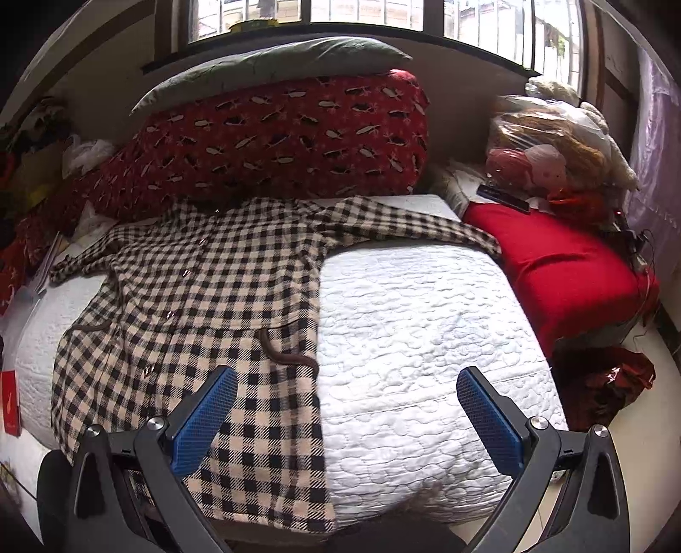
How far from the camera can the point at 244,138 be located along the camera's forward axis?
48.5 centimetres

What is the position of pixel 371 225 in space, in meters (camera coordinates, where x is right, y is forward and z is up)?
(0.046, 0.395, 0.095)

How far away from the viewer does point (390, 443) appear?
0.204m

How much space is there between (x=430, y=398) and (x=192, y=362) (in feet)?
0.819

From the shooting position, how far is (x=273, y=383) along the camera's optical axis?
230 millimetres

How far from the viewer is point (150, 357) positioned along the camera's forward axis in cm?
23.4

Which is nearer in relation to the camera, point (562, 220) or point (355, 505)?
point (355, 505)

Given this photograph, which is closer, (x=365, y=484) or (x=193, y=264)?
(x=365, y=484)

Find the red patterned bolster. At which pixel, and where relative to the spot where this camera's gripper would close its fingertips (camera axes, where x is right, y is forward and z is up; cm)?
(272, 141), offset (-15.3, 37.2, 35.9)

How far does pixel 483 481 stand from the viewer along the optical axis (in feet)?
0.556

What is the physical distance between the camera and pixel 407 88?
45.7 centimetres

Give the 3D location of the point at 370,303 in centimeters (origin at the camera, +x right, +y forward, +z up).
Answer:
(3.5, 31.9, -2.1)

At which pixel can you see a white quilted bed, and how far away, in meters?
[408, 332], 0.288 meters

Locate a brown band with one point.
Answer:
[289,357]

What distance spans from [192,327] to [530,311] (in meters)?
0.546

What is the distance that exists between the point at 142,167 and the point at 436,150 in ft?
2.871

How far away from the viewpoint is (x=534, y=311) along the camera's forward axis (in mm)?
390

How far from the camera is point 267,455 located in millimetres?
185

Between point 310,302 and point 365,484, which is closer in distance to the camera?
point 365,484

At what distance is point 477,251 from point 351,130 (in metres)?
0.371
